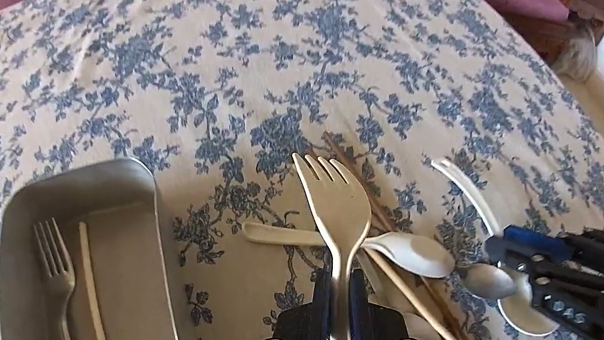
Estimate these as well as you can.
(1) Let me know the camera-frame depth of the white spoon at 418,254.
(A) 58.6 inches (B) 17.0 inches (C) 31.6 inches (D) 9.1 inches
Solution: D
